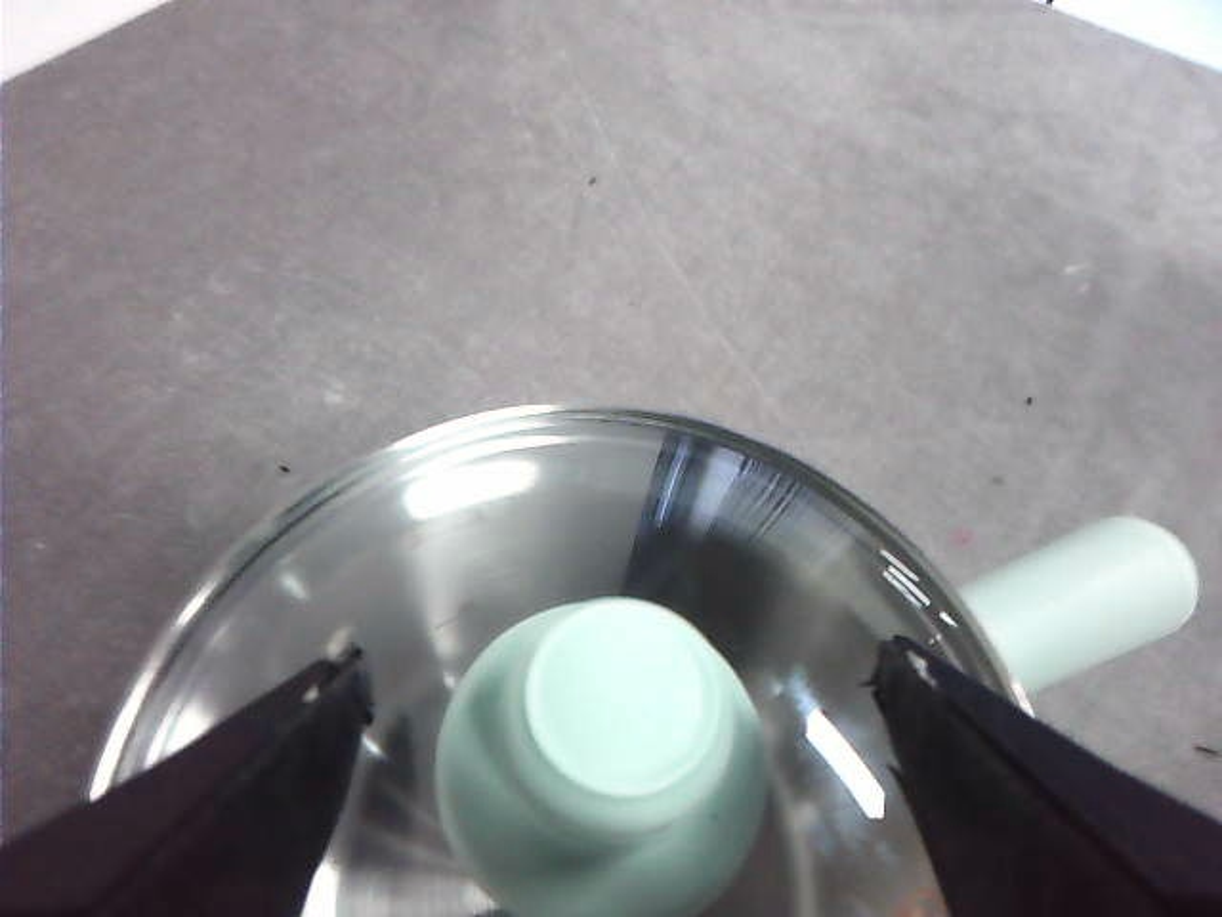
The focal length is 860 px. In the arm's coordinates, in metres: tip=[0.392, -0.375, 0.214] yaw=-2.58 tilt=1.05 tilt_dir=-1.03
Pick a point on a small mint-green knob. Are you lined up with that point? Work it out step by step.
Small mint-green knob: at (610, 747)
Where the gripper would land if lowered vertically: (632, 667)
Offset right in the image ≈ -0.003 m
Offset up in the image ≈ -0.014 m
Image right, in the arm's axes = (cos(yaw), sin(yaw)) = (cos(-2.58), sin(-2.58)) = (-0.846, -0.533)
Image up, in the arm's axes = (-sin(yaw), cos(yaw)) = (0.533, -0.846)
Move = offset right × image right + offset up × image up = -0.003 × (-0.846, -0.533) + (-0.014) × (0.533, -0.846) = (-0.005, 0.013) m
Target = tip + move = (0.392, -0.375) + (-0.005, 0.013) = (0.387, -0.362) m
Length of the move = √((-0.005)² + 0.013²) = 0.014 m
Lined up (within 0.02 m)? 0.014 < 0.02, so yes
